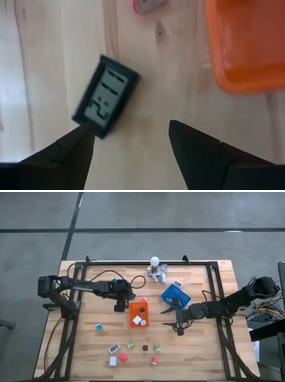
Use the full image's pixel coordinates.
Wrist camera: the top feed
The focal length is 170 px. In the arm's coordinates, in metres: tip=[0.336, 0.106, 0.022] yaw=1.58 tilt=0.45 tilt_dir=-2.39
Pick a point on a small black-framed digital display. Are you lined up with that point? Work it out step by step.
Small black-framed digital display: at (106, 98)
Going straight down, the gripper lands at: (143, 118)
Offset right in the image ≈ -0.027 m
Offset up in the image ≈ 0.016 m
Image right, in the arm's axes = (cos(yaw), sin(yaw)) = (cos(1.58), sin(1.58)) = (-0.009, 1.000)
Image up, in the arm's axes = (-sin(yaw), cos(yaw)) = (-1.000, -0.009)
Move = offset right × image right + offset up × image up = -0.027 × (-0.009, 1.000) + 0.016 × (-1.000, -0.009) = (-0.016, -0.027) m
Target = tip + move = (0.336, 0.106) + (-0.016, -0.027) = (0.320, 0.079) m
Length of the move = √((-0.016)² + (-0.027)²) = 0.031 m
Lined up (within 0.02 m)? 0.031 ≥ 0.02, so no
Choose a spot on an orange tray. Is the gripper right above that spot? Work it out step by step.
Orange tray: at (248, 48)
Going straight down, the gripper lands at: (143, 118)
Offset right in the image ≈ 0.073 m
Offset up in the image ≈ 0.051 m
Image right, in the arm's axes = (cos(yaw), sin(yaw)) = (cos(1.58), sin(1.58)) = (-0.009, 1.000)
Image up, in the arm's axes = (-sin(yaw), cos(yaw)) = (-1.000, -0.009)
Move = offset right × image right + offset up × image up = 0.073 × (-0.009, 1.000) + 0.051 × (-1.000, -0.009) = (-0.052, 0.073) m
Target = tip + move = (0.336, 0.106) + (-0.052, 0.073) = (0.284, 0.179) m
Length of the move = √((-0.052)² + 0.073²) = 0.090 m
Lined up (within 0.02 m)? 0.090 ≥ 0.02, so no
